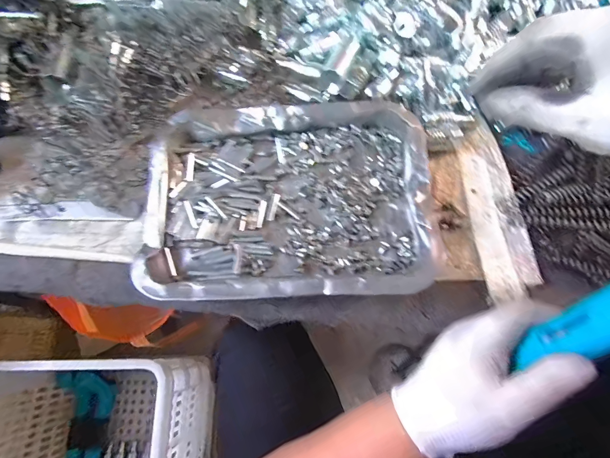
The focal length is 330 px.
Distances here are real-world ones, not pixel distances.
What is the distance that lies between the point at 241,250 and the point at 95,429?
79.8 cm

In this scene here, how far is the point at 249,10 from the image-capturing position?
387 millimetres

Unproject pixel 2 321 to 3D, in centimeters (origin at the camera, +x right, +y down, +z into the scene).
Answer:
(-69.3, 21.2, 74.9)

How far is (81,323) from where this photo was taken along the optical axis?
550 mm

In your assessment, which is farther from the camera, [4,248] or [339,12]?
[339,12]

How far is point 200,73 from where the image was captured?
1.149ft

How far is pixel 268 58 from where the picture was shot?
35.9 centimetres

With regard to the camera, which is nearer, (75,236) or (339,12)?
(75,236)

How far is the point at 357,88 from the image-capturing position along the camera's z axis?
13.37 inches

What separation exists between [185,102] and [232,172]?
9.1 cm

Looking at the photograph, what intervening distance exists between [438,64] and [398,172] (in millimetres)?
126

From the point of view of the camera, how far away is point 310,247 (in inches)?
11.49

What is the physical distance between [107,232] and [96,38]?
0.716 ft

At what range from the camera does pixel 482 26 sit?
0.36 m

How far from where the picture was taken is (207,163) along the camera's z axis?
0.32m

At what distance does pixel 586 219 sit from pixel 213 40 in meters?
0.40

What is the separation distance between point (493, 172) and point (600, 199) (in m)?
0.08

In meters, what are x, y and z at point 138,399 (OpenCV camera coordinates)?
(-0.412, 0.421, 0.804)

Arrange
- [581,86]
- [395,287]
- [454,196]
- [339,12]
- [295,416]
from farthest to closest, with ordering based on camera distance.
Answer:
[295,416] → [339,12] → [454,196] → [395,287] → [581,86]

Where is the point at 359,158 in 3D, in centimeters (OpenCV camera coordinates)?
(5.2, -6.8, 31.4)

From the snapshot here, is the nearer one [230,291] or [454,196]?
[230,291]

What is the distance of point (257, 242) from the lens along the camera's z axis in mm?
297

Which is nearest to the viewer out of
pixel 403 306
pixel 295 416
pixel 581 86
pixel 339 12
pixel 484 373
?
pixel 581 86
